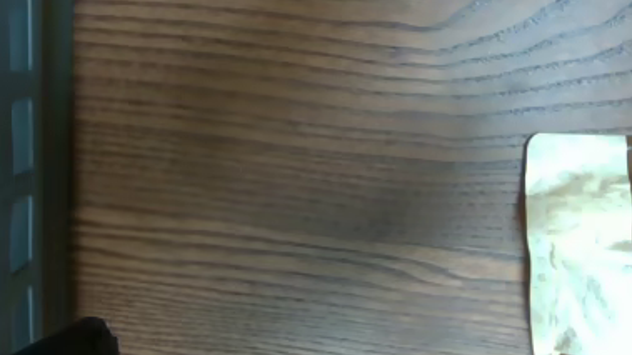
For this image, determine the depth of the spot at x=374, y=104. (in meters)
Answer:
approx. 0.237m
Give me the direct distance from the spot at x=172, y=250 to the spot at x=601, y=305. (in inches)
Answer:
approx. 7.7in
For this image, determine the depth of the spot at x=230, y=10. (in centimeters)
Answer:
approx. 23.8cm
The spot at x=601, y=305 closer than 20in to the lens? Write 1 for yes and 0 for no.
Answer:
1
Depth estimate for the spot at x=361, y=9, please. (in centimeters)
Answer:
approx. 22.9cm
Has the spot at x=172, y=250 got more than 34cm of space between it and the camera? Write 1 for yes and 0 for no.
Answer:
0
